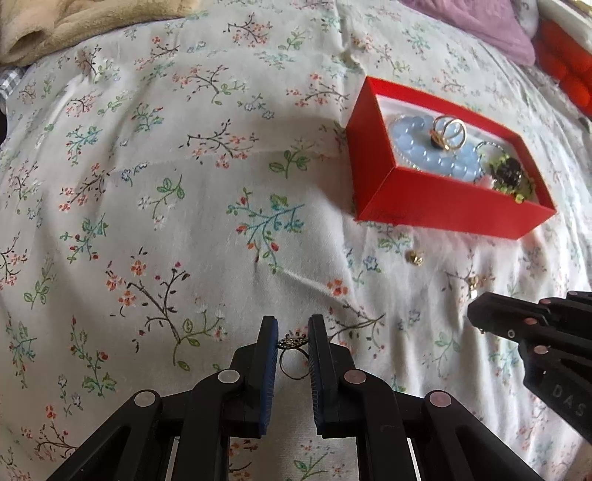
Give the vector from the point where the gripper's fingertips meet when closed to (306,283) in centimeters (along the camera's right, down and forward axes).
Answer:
(0.6, -1.6, 2.0)

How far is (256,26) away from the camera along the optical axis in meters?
0.242

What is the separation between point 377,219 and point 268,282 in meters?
0.086

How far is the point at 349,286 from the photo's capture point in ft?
0.503

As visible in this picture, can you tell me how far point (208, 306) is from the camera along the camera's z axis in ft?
0.462

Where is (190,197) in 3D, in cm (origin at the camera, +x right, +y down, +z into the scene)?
(-6.9, -3.3, 16.5)

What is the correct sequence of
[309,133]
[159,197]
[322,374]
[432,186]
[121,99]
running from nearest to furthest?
[322,374]
[432,186]
[159,197]
[309,133]
[121,99]

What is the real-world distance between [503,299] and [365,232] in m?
0.100

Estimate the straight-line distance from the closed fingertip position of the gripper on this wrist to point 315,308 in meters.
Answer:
0.019

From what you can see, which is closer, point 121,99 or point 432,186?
point 432,186

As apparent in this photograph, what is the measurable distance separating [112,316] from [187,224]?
0.246ft

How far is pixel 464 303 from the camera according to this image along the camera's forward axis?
6.62 inches

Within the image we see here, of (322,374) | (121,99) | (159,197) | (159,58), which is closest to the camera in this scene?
(322,374)

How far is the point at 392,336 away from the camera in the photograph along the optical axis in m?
0.151

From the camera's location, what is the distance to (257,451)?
11.4 cm

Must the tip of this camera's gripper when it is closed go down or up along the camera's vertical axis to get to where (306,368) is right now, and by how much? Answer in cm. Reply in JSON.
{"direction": "down", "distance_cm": 2.9}

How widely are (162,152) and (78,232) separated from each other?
0.292ft

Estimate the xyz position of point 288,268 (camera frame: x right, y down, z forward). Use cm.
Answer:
(-0.5, 1.1, 15.3)

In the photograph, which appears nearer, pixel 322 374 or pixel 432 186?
pixel 322 374

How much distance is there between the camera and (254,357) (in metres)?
0.089

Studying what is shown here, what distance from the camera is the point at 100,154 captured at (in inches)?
7.27

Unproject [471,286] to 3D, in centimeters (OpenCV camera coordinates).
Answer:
(13.3, 2.9, 17.4)

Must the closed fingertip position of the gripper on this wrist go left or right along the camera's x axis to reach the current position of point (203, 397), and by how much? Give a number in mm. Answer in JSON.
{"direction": "left", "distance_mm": 27}

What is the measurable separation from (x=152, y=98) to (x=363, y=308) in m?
0.256

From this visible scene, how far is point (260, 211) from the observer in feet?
0.540

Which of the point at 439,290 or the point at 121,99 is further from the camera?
the point at 121,99
